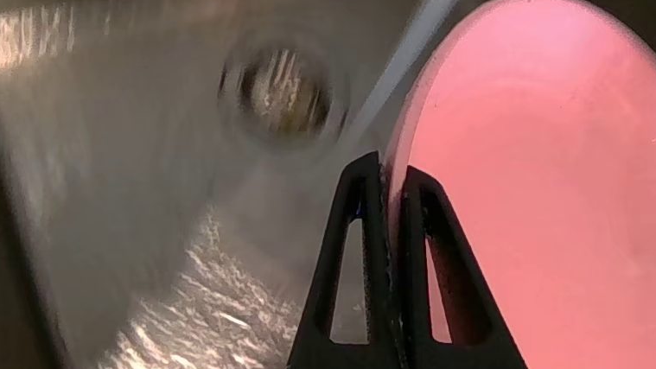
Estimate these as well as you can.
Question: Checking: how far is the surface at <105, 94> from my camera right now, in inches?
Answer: The depth is 19.4 inches.

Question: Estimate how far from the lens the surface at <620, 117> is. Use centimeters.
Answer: 20.7 centimeters.

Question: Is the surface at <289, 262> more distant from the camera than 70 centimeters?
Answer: no

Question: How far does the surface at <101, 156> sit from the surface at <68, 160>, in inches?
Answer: Approximately 1.0 inches.

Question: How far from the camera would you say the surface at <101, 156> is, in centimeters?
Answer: Maybe 47.9 centimeters.

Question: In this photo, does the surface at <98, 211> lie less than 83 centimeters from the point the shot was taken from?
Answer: yes

